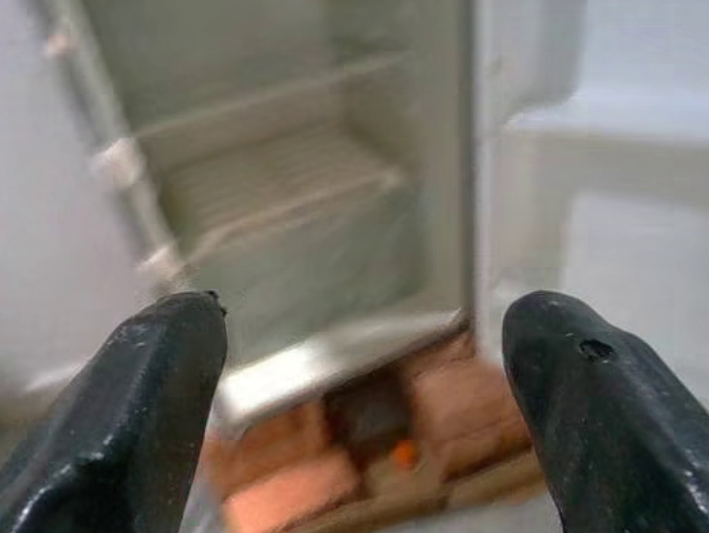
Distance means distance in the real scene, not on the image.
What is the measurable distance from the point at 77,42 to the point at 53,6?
1.28 inches

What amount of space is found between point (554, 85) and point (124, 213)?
470 mm

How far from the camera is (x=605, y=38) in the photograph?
556 mm

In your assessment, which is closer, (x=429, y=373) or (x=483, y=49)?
(x=483, y=49)

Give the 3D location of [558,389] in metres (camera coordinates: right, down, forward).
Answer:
(0.030, 0.018, 0.083)

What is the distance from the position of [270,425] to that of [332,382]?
0.12m

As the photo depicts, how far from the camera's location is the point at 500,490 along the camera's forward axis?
888 millimetres

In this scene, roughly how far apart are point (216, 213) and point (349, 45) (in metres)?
0.35

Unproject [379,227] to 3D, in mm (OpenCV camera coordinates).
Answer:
(38, -60, 866)

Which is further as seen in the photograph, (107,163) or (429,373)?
(429,373)

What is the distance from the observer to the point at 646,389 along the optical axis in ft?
0.22

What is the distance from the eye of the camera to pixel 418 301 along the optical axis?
948 mm

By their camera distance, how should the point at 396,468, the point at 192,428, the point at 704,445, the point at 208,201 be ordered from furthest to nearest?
the point at 396,468 → the point at 208,201 → the point at 192,428 → the point at 704,445

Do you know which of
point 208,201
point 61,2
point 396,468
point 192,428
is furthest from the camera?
point 396,468

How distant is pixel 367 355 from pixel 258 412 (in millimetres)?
190

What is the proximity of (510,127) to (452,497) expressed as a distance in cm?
58.3

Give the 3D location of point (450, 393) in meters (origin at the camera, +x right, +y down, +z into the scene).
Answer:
(0.149, 0.197, 0.855)

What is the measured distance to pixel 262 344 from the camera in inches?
34.35

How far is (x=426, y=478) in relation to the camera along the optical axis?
926 millimetres

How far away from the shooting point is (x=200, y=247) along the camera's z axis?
74.0 cm

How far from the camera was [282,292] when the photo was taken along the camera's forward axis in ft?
2.78

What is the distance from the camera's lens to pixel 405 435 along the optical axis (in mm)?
1003

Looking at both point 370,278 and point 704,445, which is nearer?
point 704,445
